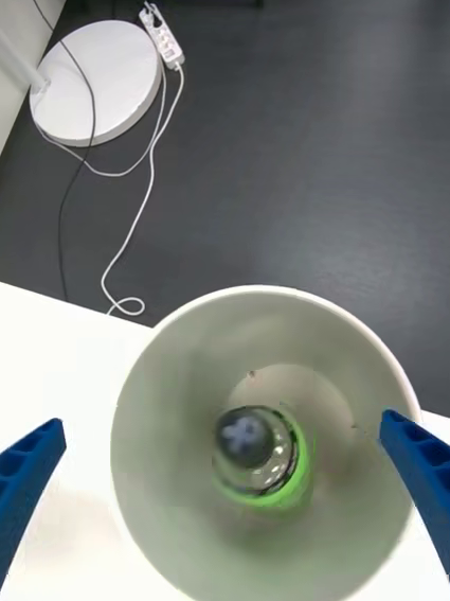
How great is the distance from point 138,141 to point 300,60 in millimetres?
653

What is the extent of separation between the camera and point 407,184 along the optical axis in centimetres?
126.0

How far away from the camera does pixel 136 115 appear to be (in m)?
1.558

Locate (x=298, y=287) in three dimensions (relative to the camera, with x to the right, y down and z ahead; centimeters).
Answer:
(21.8, -3.8, 124.4)

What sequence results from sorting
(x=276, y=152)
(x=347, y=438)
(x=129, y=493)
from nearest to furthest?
1. (x=129, y=493)
2. (x=347, y=438)
3. (x=276, y=152)

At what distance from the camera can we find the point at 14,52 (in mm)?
1553

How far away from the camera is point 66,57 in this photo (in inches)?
67.78

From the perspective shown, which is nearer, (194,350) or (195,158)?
(194,350)

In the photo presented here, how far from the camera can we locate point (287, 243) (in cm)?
129.3

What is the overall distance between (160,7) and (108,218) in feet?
3.257

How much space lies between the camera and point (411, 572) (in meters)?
0.413

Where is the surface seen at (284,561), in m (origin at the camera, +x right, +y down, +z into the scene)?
(0.045, 0.199, 0.311)

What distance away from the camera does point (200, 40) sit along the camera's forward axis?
1638mm

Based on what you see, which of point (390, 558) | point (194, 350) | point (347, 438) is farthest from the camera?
point (347, 438)

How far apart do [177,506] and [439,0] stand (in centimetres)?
180.1

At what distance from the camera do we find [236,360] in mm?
445

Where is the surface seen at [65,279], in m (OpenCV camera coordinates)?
(-0.556, -0.074, 1.448)

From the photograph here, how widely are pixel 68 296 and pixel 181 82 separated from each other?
918 mm

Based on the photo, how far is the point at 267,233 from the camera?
1318 mm

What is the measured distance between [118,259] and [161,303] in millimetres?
237

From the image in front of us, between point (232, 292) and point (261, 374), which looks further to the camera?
point (261, 374)

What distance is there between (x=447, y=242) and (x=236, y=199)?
0.650m

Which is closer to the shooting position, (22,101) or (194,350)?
(194,350)
